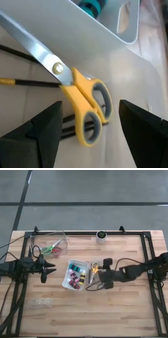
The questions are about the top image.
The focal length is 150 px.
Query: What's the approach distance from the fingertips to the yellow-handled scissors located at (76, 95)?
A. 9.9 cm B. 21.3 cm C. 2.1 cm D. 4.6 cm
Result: D
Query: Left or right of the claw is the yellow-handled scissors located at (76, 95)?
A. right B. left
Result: B
